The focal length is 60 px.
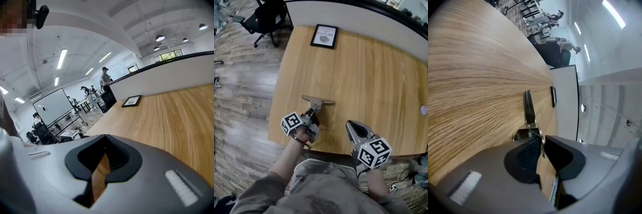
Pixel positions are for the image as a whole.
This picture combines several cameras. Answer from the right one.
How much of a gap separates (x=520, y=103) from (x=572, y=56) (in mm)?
5888

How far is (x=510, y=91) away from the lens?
0.096 m

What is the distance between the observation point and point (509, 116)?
91mm

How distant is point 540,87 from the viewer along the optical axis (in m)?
0.232

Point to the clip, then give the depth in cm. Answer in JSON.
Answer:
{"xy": [528, 109], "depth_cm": 13.5}

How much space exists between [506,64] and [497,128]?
0.092 m

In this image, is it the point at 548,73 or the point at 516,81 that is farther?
the point at 548,73

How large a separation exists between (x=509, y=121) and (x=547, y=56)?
111.4 cm

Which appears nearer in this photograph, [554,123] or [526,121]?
[526,121]

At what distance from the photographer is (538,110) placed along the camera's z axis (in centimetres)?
20.3

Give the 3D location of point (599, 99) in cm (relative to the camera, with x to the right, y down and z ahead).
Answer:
(440.9, -50.8, 301.6)

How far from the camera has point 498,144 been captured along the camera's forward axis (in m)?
0.068

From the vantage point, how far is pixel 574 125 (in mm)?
620

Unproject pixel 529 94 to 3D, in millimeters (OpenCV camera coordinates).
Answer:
(-11, -27, 134)

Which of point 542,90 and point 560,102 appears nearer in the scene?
point 542,90

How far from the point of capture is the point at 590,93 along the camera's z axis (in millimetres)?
4085

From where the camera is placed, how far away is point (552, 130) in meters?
0.414

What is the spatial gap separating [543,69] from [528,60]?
0.163m
